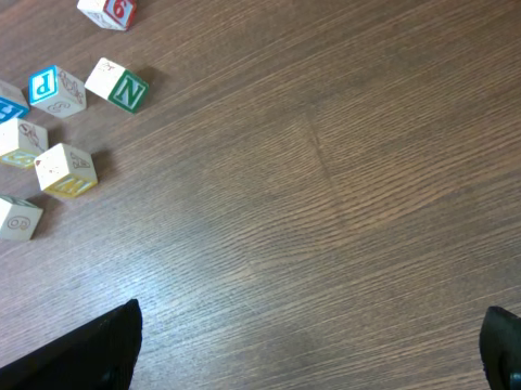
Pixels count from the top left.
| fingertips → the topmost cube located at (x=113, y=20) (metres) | 0.35 |
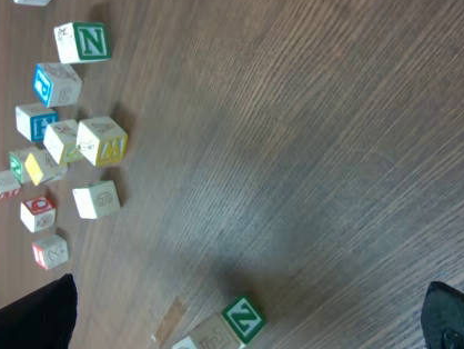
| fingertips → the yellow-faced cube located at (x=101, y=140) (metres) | 0.25 |
